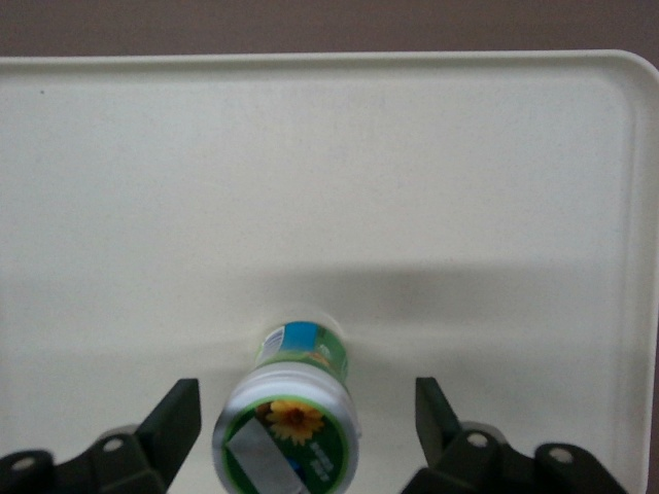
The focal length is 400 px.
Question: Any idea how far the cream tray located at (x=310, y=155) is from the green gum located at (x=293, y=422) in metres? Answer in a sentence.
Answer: Between the cream tray located at (x=310, y=155) and the green gum located at (x=293, y=422), the distance is 0.135 metres.

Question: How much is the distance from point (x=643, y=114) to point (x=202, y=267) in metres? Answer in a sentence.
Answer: The segment joining point (x=643, y=114) and point (x=202, y=267) has a length of 0.258 metres.

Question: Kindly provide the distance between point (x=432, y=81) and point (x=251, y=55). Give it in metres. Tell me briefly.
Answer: The 3D distance between point (x=432, y=81) and point (x=251, y=55) comes to 0.098 metres.

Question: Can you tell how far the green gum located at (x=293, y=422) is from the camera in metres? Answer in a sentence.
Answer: Measured from the camera, the green gum located at (x=293, y=422) is 0.146 metres away.

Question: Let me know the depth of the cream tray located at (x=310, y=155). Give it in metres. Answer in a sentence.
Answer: The cream tray located at (x=310, y=155) lies at roughly 0.217 metres from the camera.

